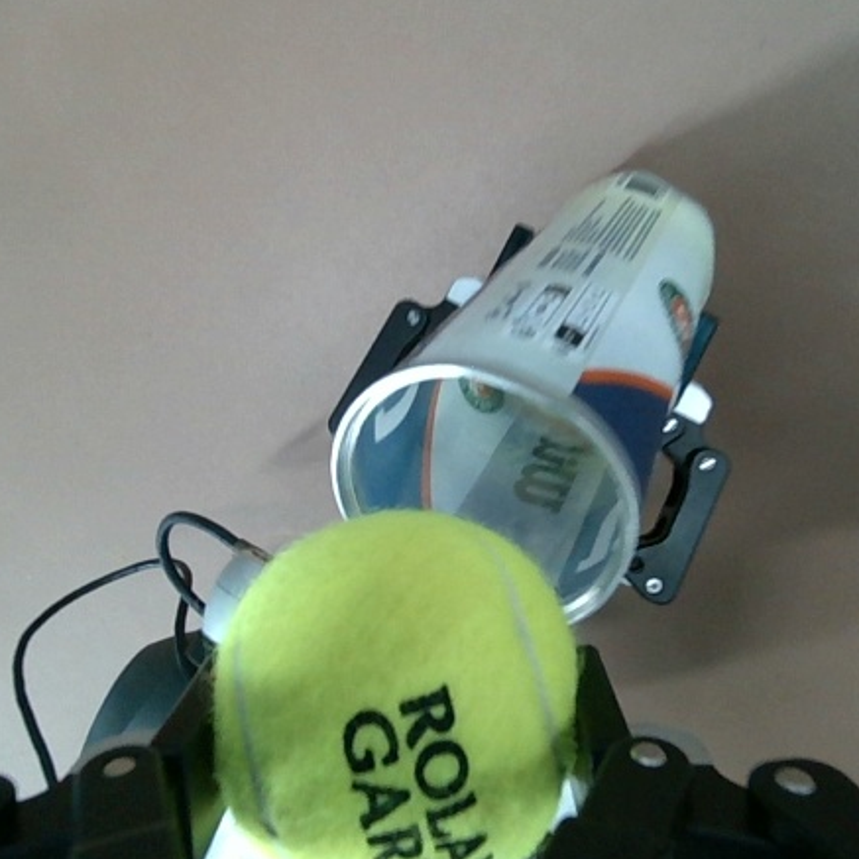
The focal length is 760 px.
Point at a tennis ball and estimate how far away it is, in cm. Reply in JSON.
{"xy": [396, 663], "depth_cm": 11.7}
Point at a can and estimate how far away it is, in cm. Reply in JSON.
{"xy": [521, 421], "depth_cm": 18.6}
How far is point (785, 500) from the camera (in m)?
0.36
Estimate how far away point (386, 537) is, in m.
0.13
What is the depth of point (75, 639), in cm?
70.2
